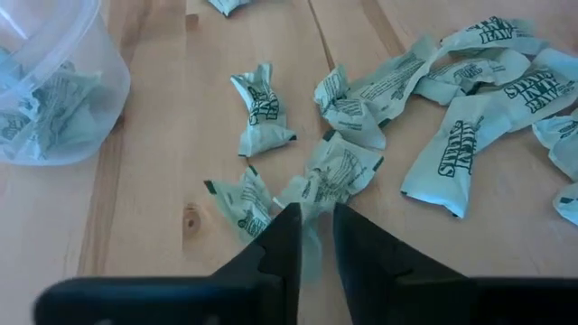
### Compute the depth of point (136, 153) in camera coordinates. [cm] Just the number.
14.6

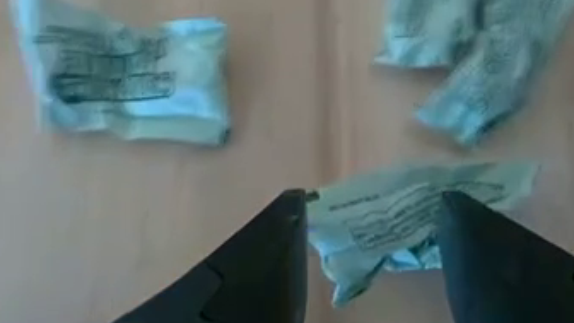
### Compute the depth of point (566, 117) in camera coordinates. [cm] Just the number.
12.1

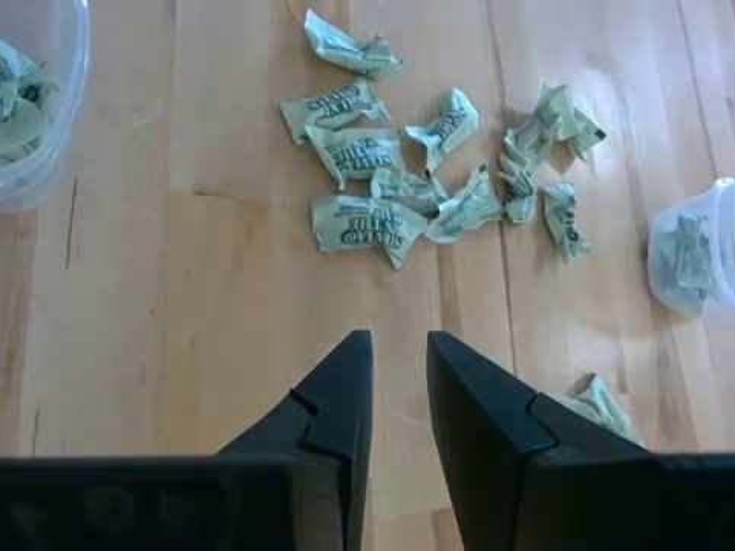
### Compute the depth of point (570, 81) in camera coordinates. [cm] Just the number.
33.7

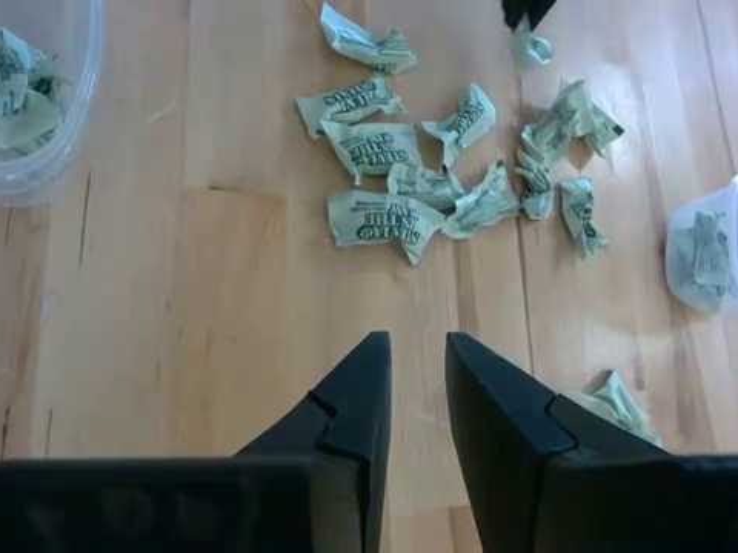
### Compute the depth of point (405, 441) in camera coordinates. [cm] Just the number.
22.6

